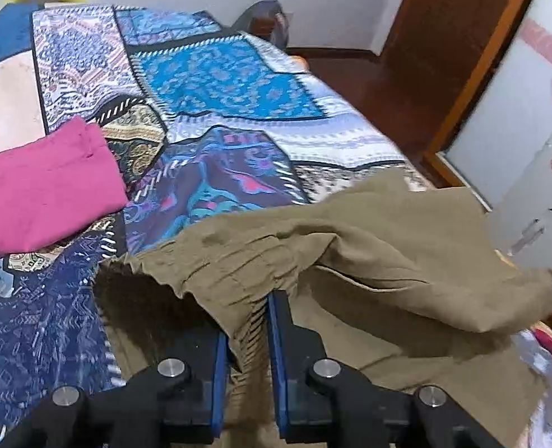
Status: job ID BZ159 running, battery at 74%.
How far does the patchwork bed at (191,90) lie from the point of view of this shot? About 456 mm from the camera.
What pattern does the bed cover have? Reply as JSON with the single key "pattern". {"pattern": "patchwork of mixed prints"}
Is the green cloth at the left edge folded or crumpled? It's pink, not green, and looks folded.
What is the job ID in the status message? The job ID is BZ159.
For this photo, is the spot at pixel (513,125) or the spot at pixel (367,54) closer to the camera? The spot at pixel (513,125) is in front.
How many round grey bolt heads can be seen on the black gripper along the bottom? Four bolt heads.
